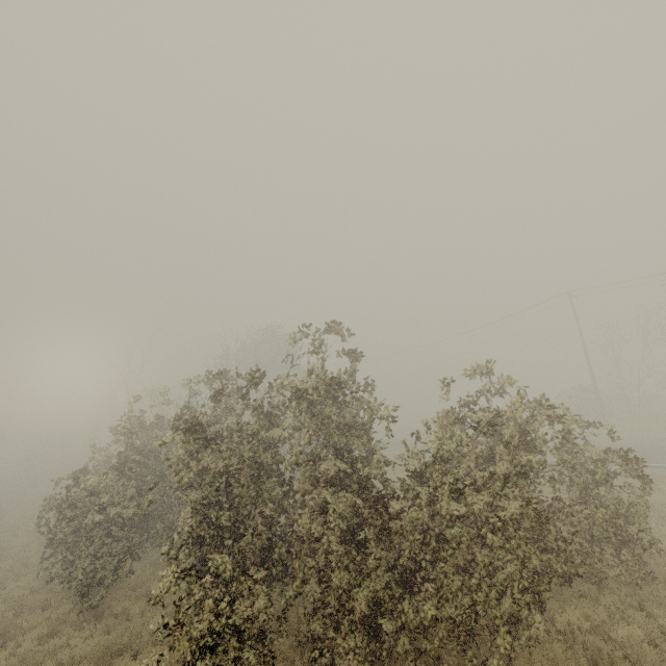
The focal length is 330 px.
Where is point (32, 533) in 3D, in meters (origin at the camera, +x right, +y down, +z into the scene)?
(-18.43, 12.29, 20.44)

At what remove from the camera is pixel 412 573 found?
25.0 ft

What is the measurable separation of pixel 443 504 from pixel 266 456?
13.8 feet

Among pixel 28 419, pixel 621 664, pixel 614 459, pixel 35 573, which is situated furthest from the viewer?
pixel 28 419

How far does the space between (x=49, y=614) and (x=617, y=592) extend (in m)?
16.3

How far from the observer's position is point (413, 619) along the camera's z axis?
616 centimetres

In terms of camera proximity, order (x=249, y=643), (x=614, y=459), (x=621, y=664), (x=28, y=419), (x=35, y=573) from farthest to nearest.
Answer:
(x=28, y=419) → (x=35, y=573) → (x=614, y=459) → (x=621, y=664) → (x=249, y=643)

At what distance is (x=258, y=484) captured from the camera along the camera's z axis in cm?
866

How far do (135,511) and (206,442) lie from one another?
554 cm

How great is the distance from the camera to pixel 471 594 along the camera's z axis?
627cm

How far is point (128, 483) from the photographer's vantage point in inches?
489

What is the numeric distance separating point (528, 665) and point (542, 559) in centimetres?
171

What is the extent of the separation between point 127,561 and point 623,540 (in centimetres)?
1421

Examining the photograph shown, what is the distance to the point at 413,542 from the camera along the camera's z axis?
21.4ft

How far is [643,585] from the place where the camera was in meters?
7.98

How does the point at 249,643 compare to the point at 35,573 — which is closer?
the point at 249,643

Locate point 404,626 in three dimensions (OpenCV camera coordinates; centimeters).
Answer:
(136, 559, 634)

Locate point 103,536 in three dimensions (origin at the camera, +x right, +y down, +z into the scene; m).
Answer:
(-7.39, 6.55, 10.73)

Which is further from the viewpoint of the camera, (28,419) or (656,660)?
(28,419)

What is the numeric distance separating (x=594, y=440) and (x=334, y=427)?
23.5 meters

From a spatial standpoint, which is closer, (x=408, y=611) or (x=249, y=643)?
(x=249, y=643)

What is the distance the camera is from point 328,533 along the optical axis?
674cm
